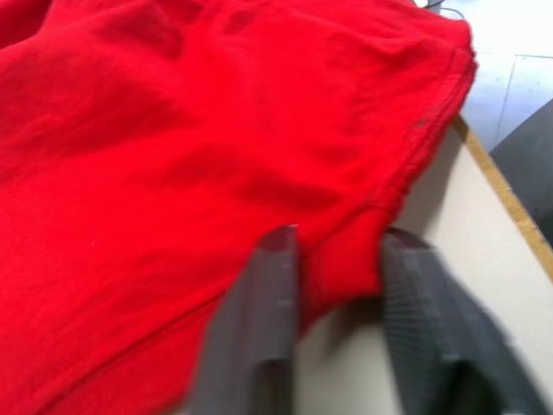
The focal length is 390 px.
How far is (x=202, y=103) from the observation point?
0.430 feet

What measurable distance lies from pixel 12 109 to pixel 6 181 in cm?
2.5

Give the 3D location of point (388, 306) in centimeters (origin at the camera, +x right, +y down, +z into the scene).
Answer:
(2.2, 2.0, 7.8)

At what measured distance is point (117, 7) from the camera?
15.0cm

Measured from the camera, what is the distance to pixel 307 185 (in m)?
0.103

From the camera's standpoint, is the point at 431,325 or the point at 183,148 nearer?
the point at 431,325

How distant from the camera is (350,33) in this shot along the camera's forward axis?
0.437 ft

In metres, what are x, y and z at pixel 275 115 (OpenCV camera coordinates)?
(0.000, -0.028, 0.122)

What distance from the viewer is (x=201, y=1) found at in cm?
17.5

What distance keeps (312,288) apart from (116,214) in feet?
0.198

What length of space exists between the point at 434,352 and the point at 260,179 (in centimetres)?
6.3

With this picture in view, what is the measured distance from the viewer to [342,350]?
87 millimetres

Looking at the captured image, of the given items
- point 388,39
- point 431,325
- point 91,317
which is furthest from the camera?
point 388,39

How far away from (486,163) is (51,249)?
0.417ft

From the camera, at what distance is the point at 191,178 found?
0.114 m

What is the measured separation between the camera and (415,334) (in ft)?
0.221

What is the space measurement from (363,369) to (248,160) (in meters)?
0.061

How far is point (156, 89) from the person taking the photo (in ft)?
0.431

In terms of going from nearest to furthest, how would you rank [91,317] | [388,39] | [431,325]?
1. [431,325]
2. [91,317]
3. [388,39]

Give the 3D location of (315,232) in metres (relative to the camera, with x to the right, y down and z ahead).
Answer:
(0.009, 0.006, 0.094)

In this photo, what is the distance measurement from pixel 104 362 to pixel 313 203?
0.060m

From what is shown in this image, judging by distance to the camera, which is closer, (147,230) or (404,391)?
(404,391)

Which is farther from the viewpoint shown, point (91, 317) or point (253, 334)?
point (91, 317)
